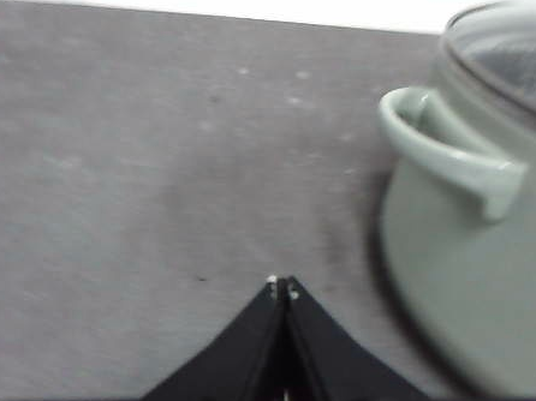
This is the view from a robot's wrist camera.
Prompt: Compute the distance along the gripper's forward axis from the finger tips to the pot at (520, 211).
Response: 7.3 centimetres

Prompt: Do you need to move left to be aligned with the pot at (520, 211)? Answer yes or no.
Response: No

